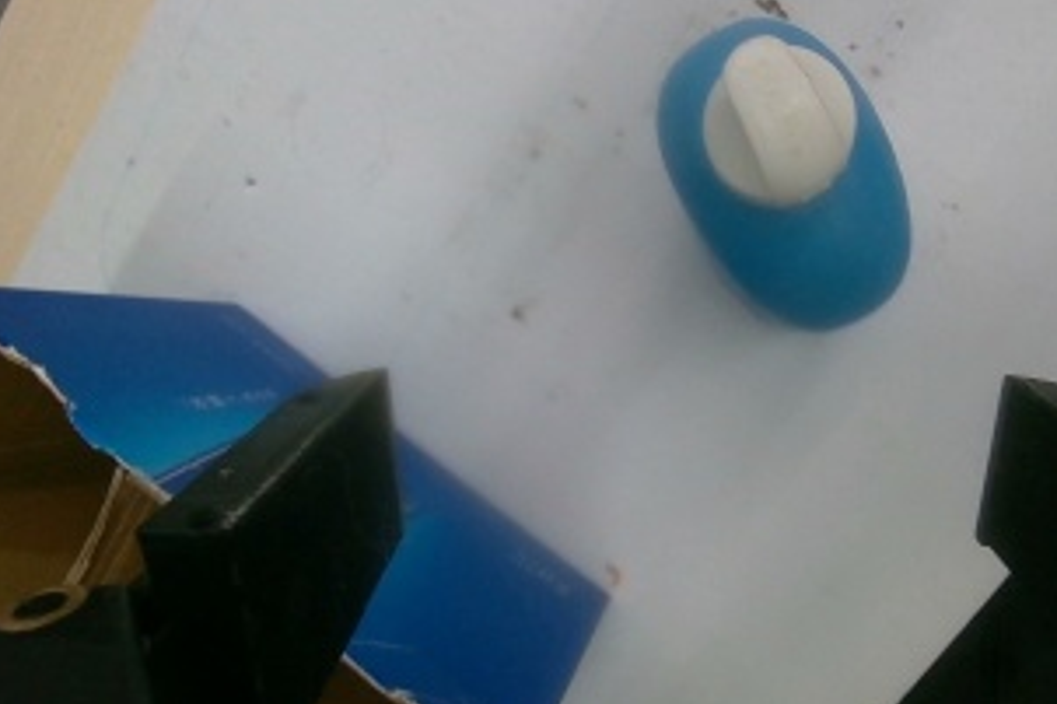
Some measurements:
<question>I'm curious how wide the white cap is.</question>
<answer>1.2 inches</answer>
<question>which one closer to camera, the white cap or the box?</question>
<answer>The white cap</answer>
